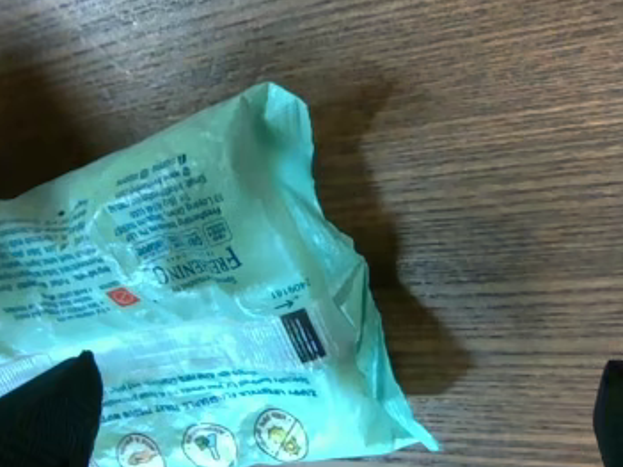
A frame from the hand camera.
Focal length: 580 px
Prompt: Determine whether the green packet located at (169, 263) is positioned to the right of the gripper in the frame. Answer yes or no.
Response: no

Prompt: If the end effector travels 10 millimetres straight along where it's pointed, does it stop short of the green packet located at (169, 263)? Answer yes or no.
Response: yes

